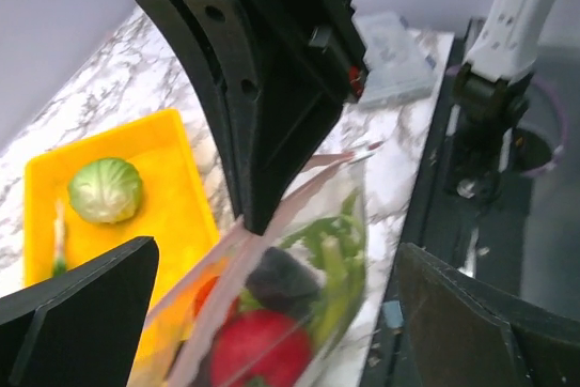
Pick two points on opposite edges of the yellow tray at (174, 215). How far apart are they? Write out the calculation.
Real span ≈ 24.8 cm
Edges: (23, 253), (204, 192)
Apparent span = √((204 - 23)² + (253 - 192)²) = 191 px
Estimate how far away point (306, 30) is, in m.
0.170
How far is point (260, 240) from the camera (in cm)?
22.2
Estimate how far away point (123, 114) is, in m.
0.767
